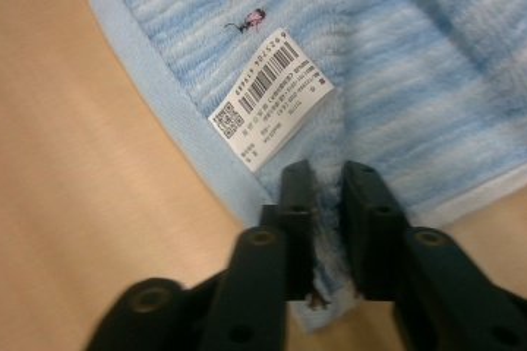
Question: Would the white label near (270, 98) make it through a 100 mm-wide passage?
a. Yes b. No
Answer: a

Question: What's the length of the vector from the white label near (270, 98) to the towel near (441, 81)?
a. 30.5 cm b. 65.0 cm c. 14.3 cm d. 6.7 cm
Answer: d

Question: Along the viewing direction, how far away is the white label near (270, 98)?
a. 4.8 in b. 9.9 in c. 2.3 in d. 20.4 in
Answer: a

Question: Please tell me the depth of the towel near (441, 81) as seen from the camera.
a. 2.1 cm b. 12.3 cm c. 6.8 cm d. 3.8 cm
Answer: b

